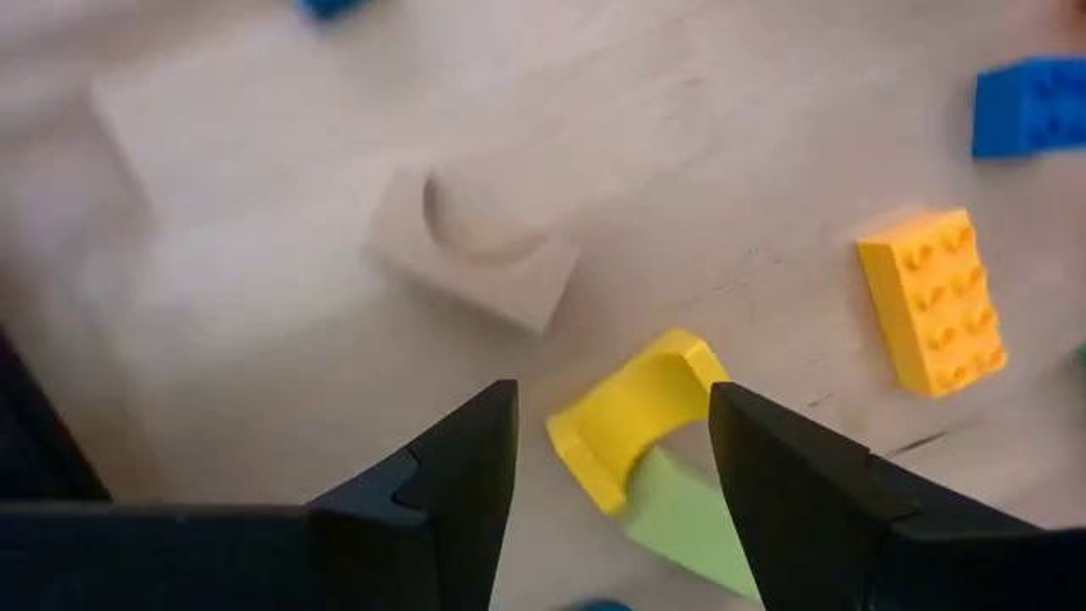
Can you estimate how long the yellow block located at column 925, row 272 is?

Approximately 2.6 in.

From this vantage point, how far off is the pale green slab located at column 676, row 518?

Approximately 7.3 in.

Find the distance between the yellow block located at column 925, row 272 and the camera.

Approximately 7.7 in.

